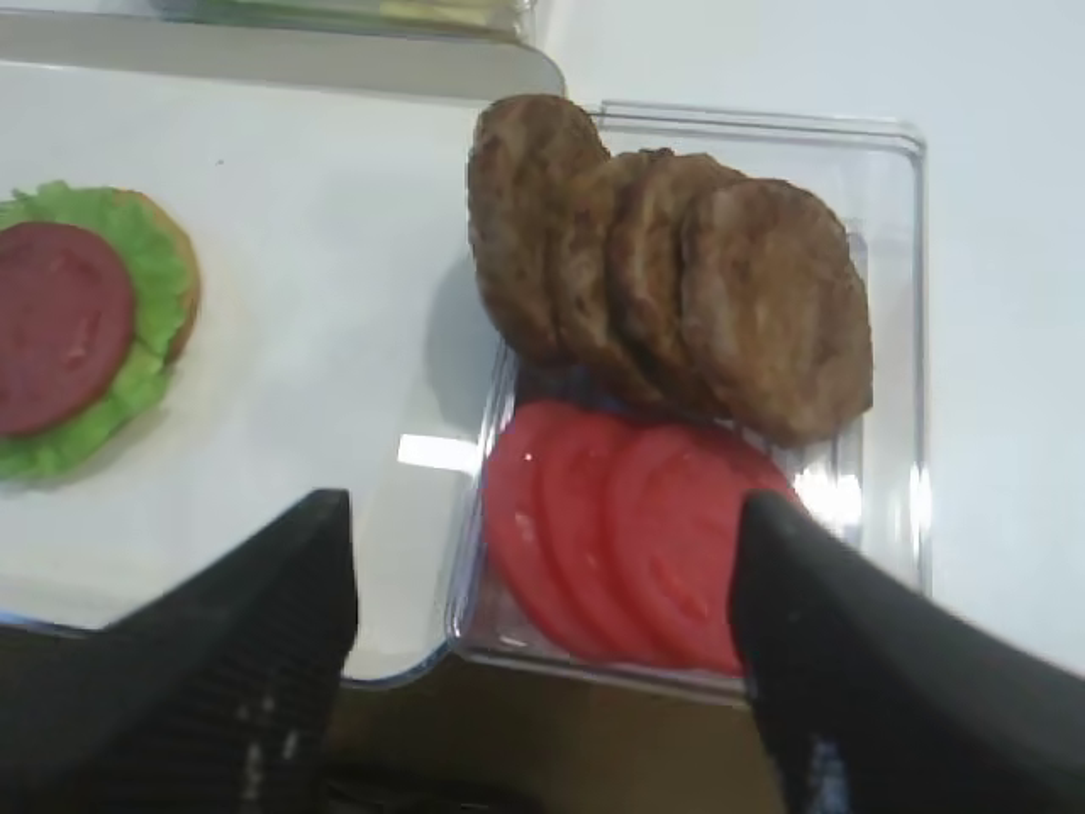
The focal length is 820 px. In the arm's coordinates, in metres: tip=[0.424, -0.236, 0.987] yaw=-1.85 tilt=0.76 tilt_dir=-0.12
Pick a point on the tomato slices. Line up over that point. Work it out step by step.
Tomato slices: at (636, 533)
Spot straight below the gripper: (606, 623)
Offset right in the image ≈ 0.009 m
Offset up in the image ≈ 0.026 m
Image right, in the arm's axes = (cos(yaw), sin(yaw)) = (cos(-1.85), sin(-1.85)) = (-0.276, -0.961)
Image up, in the arm's axes = (-sin(yaw), cos(yaw)) = (0.961, -0.276)
Move = offset right × image right + offset up × image up = 0.009 × (-0.276, -0.961) + 0.026 × (0.961, -0.276) = (0.023, -0.016) m
New position = tip + move = (0.424, -0.236) + (0.023, -0.016) = (0.447, -0.252) m
Length of the move = √(0.023² + (-0.016)²) = 0.028 m
Lined up before the move (within 0.02 m)? 0.028 ≥ 0.02, so no
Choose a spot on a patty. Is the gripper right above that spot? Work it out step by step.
Patty: at (777, 307)
Spot straight below the gripper: (606, 623)
Offset right in the image ≈ 0.057 m
Offset up in the image ≈ 0.099 m
Image right, in the arm's axes = (cos(yaw), sin(yaw)) = (cos(-1.85), sin(-1.85)) = (-0.276, -0.961)
Image up, in the arm's axes = (-sin(yaw), cos(yaw)) = (0.961, -0.276)
Move = offset right × image right + offset up × image up = 0.057 × (-0.276, -0.961) + 0.099 × (0.961, -0.276) = (0.079, -0.082) m
New position = tip + move = (0.424, -0.236) + (0.079, -0.082) = (0.503, -0.318) m
Length of the move = √(0.079² + (-0.082)²) = 0.114 m
Lined up (within 0.02 m)? 0.114 ≥ 0.02, so no
